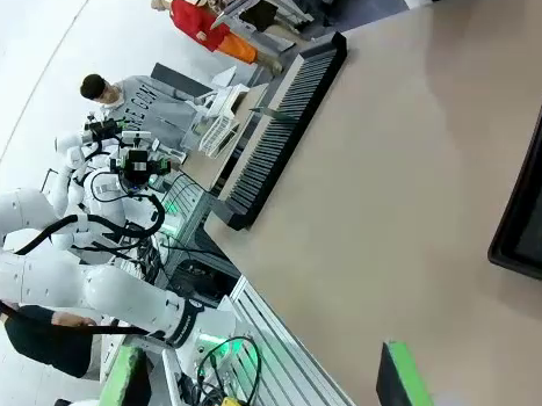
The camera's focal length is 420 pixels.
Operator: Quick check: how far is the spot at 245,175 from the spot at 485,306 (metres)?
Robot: 0.714 m
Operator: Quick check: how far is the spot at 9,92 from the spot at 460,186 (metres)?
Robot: 5.633 m
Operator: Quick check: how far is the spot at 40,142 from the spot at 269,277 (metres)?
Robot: 5.242 m
